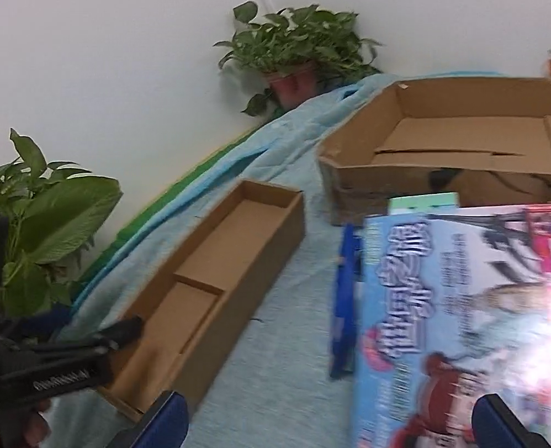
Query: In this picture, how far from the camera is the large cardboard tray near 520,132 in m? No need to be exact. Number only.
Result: 0.38
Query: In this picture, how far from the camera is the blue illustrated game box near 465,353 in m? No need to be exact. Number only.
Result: 0.12
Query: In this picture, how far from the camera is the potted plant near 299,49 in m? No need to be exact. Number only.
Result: 0.80
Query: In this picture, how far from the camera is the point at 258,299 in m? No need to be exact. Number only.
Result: 0.29
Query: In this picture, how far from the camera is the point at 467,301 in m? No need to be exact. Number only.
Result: 0.13
